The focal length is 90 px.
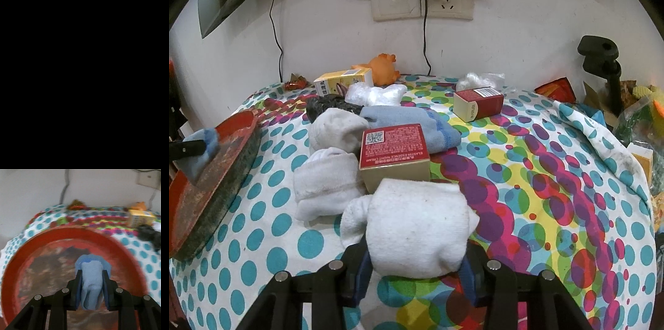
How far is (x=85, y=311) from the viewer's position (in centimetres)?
14.9

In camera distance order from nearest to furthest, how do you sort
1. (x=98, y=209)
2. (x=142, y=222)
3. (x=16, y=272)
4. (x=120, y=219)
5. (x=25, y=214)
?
(x=16, y=272)
(x=142, y=222)
(x=120, y=219)
(x=98, y=209)
(x=25, y=214)

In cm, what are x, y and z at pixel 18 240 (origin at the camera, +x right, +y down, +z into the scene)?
(-37.4, -5.1, 46.1)

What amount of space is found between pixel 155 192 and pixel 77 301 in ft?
1.446

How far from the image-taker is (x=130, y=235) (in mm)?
239

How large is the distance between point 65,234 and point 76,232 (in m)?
0.032

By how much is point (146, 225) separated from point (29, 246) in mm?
335

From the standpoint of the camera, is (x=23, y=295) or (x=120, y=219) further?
(x=120, y=219)

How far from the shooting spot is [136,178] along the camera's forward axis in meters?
0.212

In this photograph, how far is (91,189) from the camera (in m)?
0.285

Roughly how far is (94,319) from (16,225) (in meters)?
0.571

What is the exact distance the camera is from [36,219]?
294 mm

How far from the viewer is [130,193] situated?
268 millimetres

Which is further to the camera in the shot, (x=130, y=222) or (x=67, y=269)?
(x=130, y=222)

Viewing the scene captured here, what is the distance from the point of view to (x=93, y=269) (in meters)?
0.111

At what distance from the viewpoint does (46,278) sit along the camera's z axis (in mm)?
198

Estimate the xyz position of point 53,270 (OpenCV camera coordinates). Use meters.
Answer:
(-0.064, 0.048, 0.208)

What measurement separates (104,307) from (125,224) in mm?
250

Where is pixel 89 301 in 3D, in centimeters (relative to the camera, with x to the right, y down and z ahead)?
(0.8, 5.9, 9.3)

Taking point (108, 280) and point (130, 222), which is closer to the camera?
point (108, 280)

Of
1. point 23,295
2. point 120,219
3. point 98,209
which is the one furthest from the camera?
point 98,209

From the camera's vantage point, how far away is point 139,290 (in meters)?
0.132

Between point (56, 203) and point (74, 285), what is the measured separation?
0.351 m
